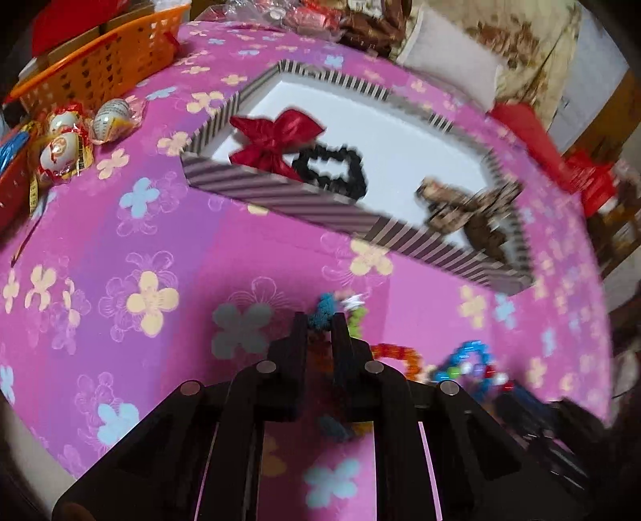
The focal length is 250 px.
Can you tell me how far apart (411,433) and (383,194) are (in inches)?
7.74

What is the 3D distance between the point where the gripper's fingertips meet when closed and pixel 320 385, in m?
0.038

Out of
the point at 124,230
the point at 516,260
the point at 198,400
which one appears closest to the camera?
the point at 198,400

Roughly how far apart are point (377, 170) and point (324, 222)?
95 mm

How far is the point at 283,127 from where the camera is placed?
190 mm

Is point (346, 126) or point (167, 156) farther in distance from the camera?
point (346, 126)

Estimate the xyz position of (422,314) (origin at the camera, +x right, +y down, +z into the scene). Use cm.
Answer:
(7.9, 3.9, 17.0)

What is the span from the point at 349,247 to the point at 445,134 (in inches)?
10.00

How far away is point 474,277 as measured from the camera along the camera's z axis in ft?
0.610

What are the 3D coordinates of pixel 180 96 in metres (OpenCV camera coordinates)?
(-0.171, -0.209, 0.224)

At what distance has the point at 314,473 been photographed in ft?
0.349

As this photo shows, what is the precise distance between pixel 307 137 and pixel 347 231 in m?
0.091

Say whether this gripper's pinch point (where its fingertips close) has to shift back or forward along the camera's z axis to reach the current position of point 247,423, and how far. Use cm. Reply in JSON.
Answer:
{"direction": "back", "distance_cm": 7.6}

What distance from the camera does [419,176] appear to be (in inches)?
9.39

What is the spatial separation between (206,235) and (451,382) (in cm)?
16.2

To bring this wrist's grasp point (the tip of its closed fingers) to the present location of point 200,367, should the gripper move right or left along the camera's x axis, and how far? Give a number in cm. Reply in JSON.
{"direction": "left", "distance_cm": 6.7}

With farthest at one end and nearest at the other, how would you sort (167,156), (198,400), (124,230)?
(167,156) → (124,230) → (198,400)

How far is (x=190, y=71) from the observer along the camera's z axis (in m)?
0.261

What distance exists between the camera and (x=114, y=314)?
0.118m

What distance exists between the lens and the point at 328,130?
0.774 feet

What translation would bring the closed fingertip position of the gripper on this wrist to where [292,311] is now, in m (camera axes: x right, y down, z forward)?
(-0.015, -0.004, 0.019)

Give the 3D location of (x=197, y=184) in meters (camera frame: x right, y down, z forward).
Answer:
(-0.091, -0.059, 0.165)

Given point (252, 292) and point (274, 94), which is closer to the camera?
point (252, 292)

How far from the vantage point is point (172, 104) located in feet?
0.700

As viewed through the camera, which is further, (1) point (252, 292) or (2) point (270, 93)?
(2) point (270, 93)

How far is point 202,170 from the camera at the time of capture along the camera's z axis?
15.0 centimetres

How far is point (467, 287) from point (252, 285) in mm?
180
